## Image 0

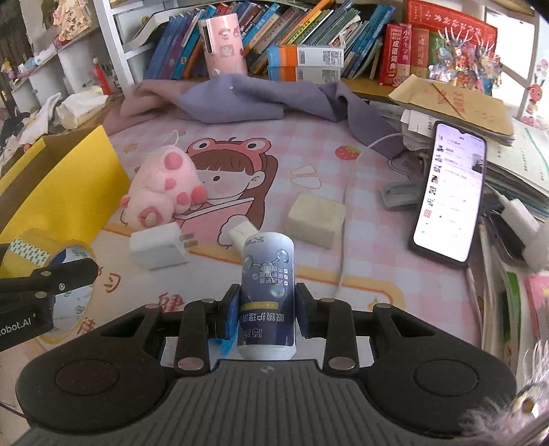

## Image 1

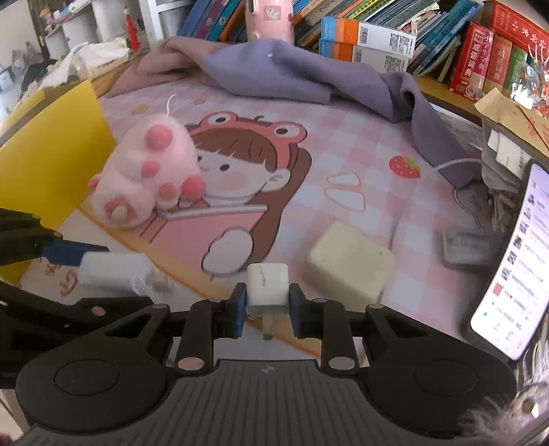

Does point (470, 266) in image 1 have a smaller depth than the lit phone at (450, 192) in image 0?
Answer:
Yes
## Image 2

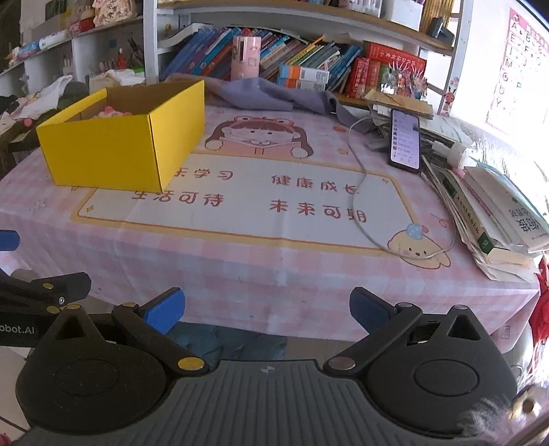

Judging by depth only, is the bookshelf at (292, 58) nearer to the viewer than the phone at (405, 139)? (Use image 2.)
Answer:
No
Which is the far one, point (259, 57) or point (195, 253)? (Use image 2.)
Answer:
Point (259, 57)
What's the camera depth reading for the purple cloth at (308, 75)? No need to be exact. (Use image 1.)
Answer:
0.30 metres
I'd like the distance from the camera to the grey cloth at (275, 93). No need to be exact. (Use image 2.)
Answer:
0.61 metres
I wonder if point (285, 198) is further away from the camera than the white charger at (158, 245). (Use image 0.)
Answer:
Yes
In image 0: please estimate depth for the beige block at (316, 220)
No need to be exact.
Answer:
0.24 metres
